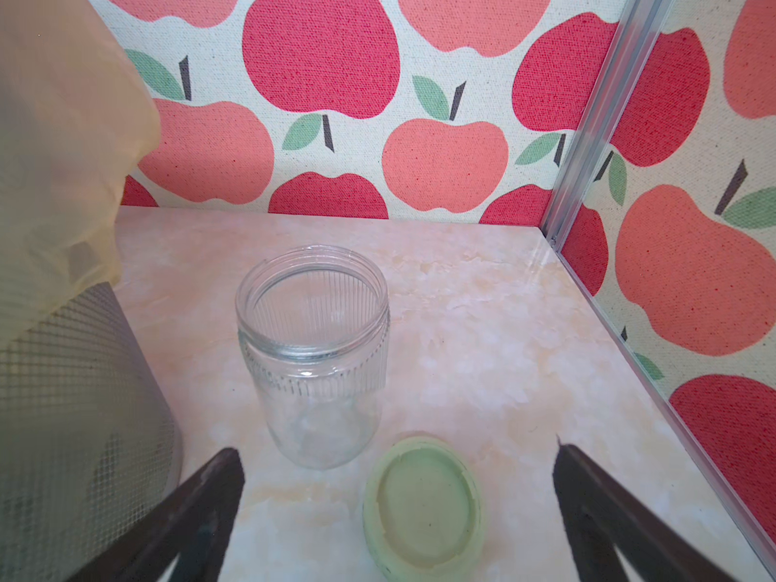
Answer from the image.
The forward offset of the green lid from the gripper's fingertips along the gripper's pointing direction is 7.0 cm.
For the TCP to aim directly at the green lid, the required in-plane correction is 1.8 cm right and 13.3 cm down.
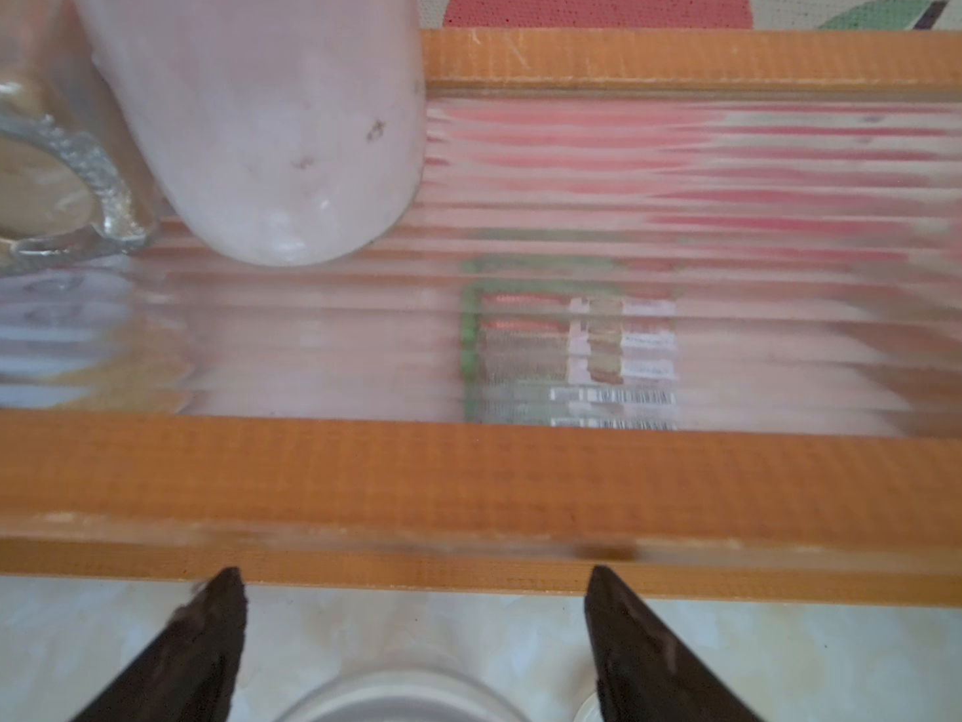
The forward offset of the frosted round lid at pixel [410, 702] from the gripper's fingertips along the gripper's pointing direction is 3.9 cm.
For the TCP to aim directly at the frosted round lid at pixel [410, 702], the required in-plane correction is 0.3 cm left and 12.6 cm down.
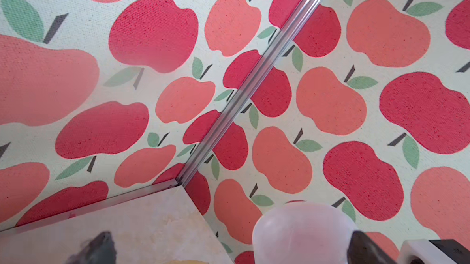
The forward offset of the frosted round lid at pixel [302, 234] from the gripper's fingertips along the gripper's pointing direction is 3.6 cm.
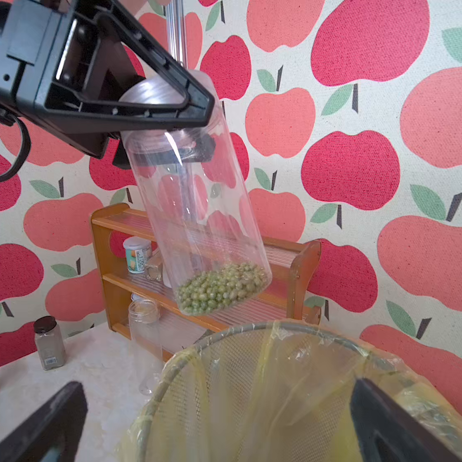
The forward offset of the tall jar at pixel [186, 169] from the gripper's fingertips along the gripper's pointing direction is 8.3 cm.
